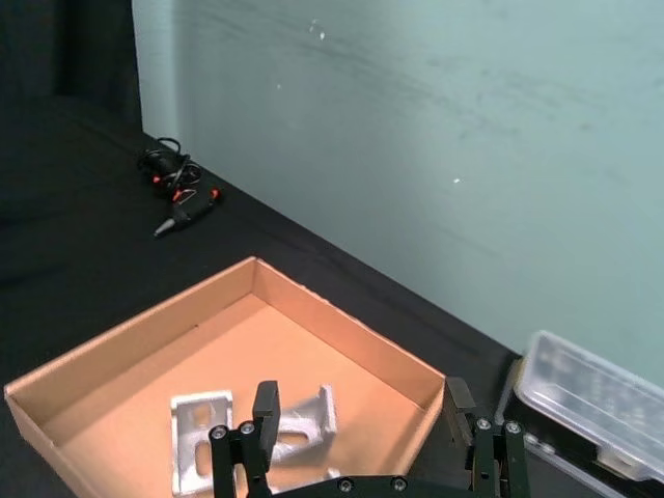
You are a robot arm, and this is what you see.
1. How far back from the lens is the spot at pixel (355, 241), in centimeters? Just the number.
83.0
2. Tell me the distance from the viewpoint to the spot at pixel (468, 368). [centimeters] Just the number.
37.2
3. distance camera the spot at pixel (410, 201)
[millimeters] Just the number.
723
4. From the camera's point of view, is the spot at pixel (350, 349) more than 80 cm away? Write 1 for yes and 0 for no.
0
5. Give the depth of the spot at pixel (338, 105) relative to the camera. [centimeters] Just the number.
74.4
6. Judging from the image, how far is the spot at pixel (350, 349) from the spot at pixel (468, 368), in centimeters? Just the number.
11.6
